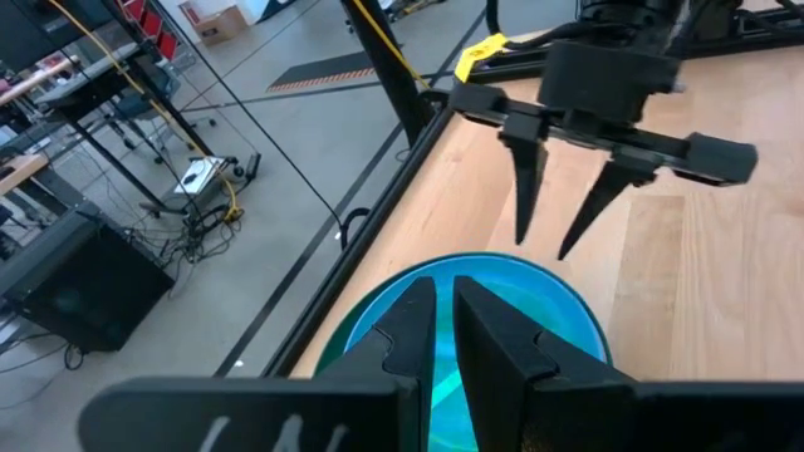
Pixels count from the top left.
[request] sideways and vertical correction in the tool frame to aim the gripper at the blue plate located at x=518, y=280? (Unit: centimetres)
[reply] right by 8.6 and down by 10.4
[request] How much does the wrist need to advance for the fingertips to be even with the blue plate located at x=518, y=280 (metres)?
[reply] 0.218
